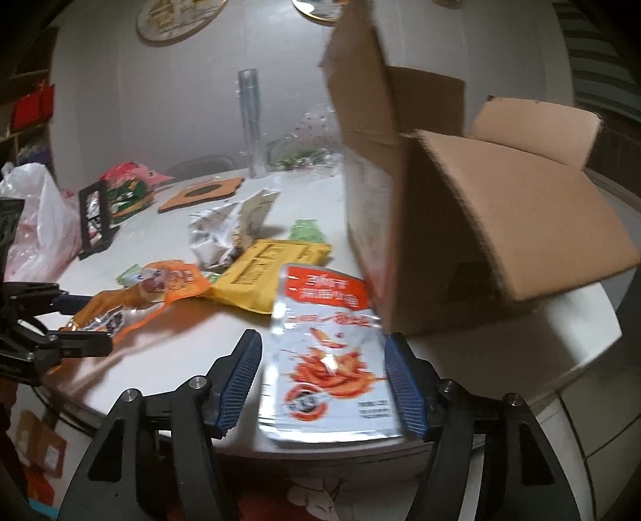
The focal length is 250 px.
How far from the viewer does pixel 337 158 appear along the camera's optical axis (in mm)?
549

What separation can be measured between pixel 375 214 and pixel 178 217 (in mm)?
400

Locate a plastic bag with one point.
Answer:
[36,224]

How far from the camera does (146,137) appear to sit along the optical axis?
97.3 cm

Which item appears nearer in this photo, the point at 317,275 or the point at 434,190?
the point at 434,190

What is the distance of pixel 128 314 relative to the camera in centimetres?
14.1

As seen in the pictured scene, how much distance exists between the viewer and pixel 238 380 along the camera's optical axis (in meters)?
0.09

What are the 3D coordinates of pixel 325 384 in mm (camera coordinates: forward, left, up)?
(112, -3, -54)

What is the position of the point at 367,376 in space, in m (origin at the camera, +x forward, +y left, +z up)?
(0.117, -0.024, -0.052)

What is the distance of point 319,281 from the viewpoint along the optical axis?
0.567 ft

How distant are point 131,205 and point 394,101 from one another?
2.099 ft

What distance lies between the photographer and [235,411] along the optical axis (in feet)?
0.25

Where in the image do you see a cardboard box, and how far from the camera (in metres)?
(460, 224), 0.098 metres

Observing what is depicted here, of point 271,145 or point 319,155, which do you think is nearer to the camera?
point 319,155

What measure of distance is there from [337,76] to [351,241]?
154 mm

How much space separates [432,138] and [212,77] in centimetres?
135.9

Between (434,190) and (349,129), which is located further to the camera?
(349,129)

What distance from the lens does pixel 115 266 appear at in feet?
0.85

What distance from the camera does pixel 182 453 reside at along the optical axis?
4.4cm
